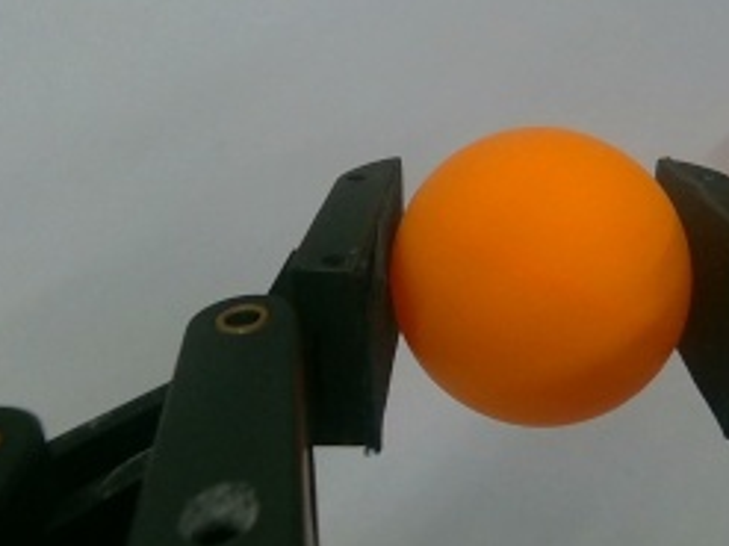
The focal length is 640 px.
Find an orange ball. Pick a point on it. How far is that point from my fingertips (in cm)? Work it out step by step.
Where the fingertips would meet: at (520, 215), depth ≈ 11.2 cm
Orange ball: at (538, 267), depth ≈ 8.0 cm
Ahead = object depth − fingertip depth = 8.0 − 11.2 = -3.2 cm
Right of the fingertips ≈ 0.0 cm
Down from the fingertips ≈ 0.6 cm
Total distance = √(ahead² + right² + down²) = √((-3.2)² + 0.0² + 0.6²) = 3.3 cm
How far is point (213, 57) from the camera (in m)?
0.249
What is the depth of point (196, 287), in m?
0.204
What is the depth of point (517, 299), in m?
0.081
